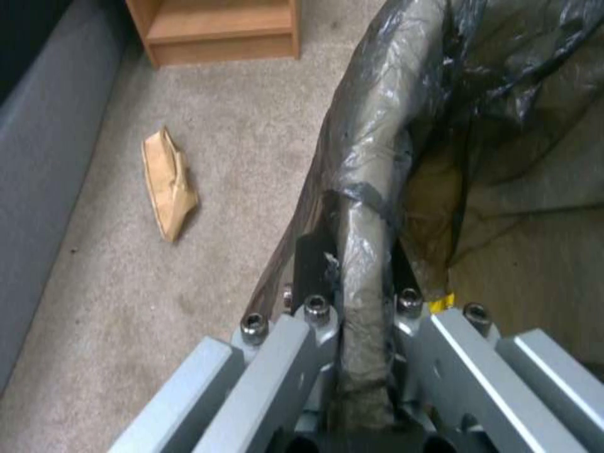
Query: distance from camera to the point at (143, 63)? Answer in centimeters.
Result: 83.6 cm.
Query: Depth estimate for the point at (73, 157), please. Answer in centimeters.
Result: 63.0 cm.
Query: Camera distance of the point at (194, 180)? Answer in centimeters.
Result: 64.9 cm.
Query: Looking at this photo, what's the depth of the point at (99, 114)? Answer in centimeters.
Result: 72.2 cm.
Query: What's the distance from my viewpoint to the point at (231, 114)? Answer in centimeters.
Result: 72.5 cm.
Query: Less than 30 cm between the lens and the point at (72, 220)?
Result: No.
